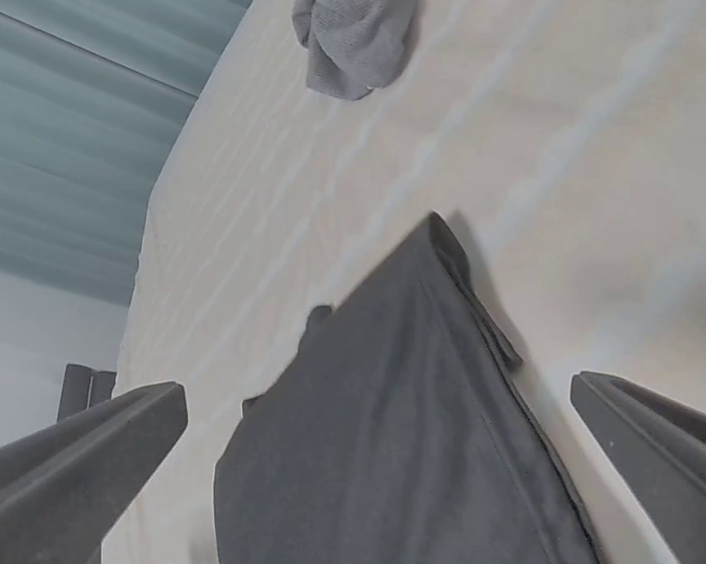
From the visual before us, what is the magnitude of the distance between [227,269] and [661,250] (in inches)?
18.59

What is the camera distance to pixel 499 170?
200 millimetres

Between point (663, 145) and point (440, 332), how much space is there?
0.408 ft

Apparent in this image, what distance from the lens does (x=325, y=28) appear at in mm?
293

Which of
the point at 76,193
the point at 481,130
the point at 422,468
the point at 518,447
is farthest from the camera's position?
the point at 76,193

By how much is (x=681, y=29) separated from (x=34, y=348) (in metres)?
2.825

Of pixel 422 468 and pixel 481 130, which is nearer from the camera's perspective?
pixel 422 468

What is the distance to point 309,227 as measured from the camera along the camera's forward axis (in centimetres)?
35.9

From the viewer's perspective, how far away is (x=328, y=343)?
274 millimetres

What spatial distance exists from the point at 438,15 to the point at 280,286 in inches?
10.32

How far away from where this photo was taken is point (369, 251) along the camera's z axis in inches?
11.02

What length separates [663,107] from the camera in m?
0.133

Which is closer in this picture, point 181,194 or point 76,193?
point 181,194

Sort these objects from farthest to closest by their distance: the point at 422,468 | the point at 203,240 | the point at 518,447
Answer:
the point at 203,240
the point at 422,468
the point at 518,447

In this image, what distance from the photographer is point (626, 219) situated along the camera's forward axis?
144 millimetres

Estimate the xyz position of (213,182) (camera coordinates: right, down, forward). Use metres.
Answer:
(-0.245, -0.166, 0.709)

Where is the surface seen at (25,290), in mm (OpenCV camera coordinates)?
(-1945, 151, 2214)

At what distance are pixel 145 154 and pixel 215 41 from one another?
0.639 metres

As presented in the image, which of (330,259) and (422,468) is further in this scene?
(330,259)

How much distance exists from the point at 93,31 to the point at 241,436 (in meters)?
1.592

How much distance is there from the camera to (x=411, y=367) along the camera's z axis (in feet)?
0.684

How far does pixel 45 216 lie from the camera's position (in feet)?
6.194

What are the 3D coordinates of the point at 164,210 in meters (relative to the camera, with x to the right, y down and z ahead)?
(-0.548, -0.190, 1.167)
